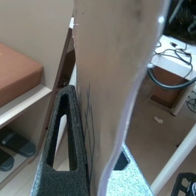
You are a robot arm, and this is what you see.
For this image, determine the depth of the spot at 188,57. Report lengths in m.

around 0.862 m

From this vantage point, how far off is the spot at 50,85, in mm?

around 1006 mm

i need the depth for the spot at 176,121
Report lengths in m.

around 2.027 m

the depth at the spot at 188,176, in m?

around 0.701 m

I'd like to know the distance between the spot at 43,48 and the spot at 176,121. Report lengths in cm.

around 138.4 cm

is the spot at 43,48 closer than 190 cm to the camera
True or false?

true

